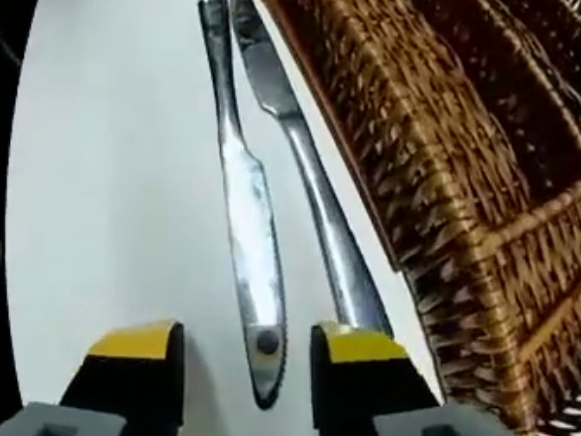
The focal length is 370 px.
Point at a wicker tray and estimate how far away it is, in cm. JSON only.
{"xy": [519, 139], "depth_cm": 14.4}
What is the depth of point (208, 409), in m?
0.122
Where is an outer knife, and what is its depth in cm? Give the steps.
Position in the image: (253, 246)
Edges: (227, 203), (268, 197)
Apparent size = sqrt((268 - 227)**2 + (203 - 197)**2) = 41 px
Actual size ~ 1.8 cm
Distance from the camera = focal length * actual size / apparent size = 370 * 1.8 / 41 = 16.2 cm
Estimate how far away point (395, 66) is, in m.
0.179
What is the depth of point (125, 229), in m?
0.160
